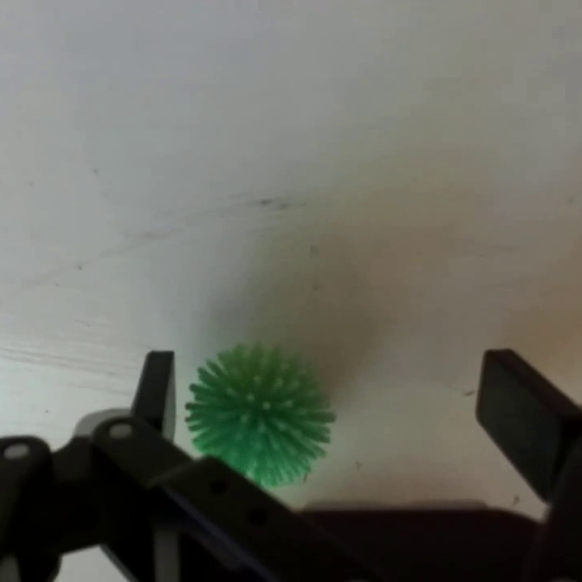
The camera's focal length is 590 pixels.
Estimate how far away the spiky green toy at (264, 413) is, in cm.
15.5
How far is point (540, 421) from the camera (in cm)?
13.1
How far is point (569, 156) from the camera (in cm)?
16.2
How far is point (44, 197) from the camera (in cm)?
17.2
